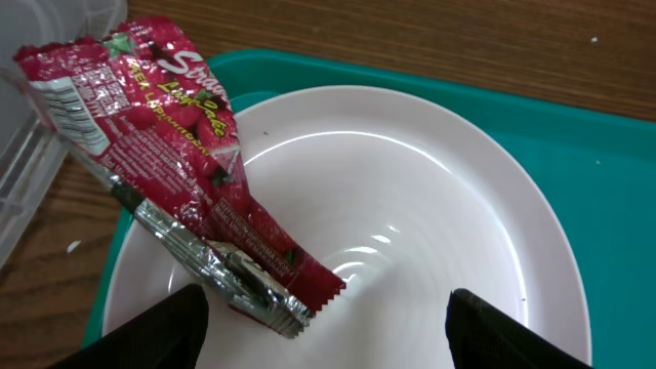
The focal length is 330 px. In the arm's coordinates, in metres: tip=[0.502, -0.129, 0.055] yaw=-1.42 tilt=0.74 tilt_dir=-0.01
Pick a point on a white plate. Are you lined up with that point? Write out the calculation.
White plate: pixel (385, 182)
Spot straight below the gripper: (322, 301)
Offset right in the image: about 0.035 m
Offset up in the image: about 0.050 m
Image right, in the arm's axes = (cos(yaw), sin(yaw)) = (cos(-1.42), sin(-1.42)) = (0.150, -0.989)
Image up, in the arm's axes = (-sin(yaw), cos(yaw)) = (0.989, 0.150)
Move = offset right * image right + offset up * image up = 0.035 * (0.150, -0.989) + 0.050 * (0.989, 0.150) = (0.055, -0.027) m
Goal = tip + move = (0.502, -0.129) + (0.055, -0.027) = (0.557, -0.156) m
Length of the move = sqrt(0.055^2 + (-0.027)^2) = 0.061 m
Lined up (within 0.02 m)? 0.061 >= 0.02, so no
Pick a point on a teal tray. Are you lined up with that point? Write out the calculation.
Teal tray: pixel (584, 152)
Spot straight below the gripper: (322, 301)
Offset right in the image: about 0.153 m
Offset up in the image: about 0.075 m
Image right, in the arm's axes = (cos(yaw), sin(yaw)) = (cos(-1.42), sin(-1.42)) = (0.150, -0.989)
Image up, in the arm's axes = (-sin(yaw), cos(yaw)) = (0.989, 0.150)
Move = offset right * image right + offset up * image up = 0.153 * (0.150, -0.989) + 0.075 * (0.989, 0.150) = (0.097, -0.140) m
Goal = tip + move = (0.502, -0.129) + (0.097, -0.140) = (0.599, -0.269) m
Length of the move = sqrt(0.097^2 + (-0.140)^2) = 0.170 m
Lined up (within 0.02 m)? 0.170 >= 0.02, so no
